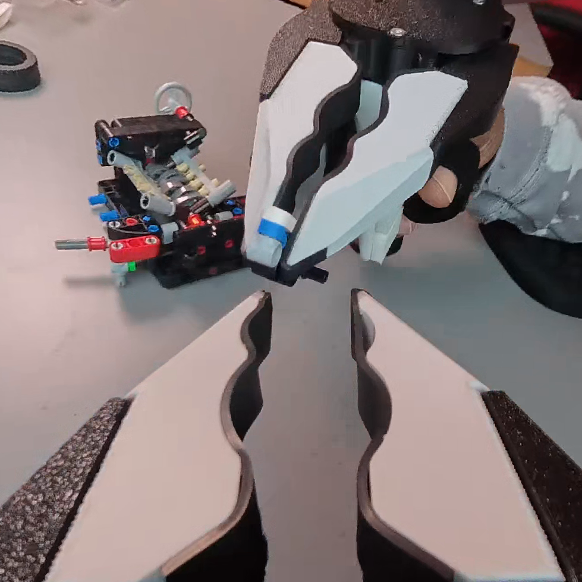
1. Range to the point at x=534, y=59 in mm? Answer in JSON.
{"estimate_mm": 594}
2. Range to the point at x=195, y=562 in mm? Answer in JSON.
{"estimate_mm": 62}
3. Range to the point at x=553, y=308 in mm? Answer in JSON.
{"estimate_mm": 317}
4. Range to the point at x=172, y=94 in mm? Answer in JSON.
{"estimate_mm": 300}
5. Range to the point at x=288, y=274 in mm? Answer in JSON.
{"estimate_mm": 146}
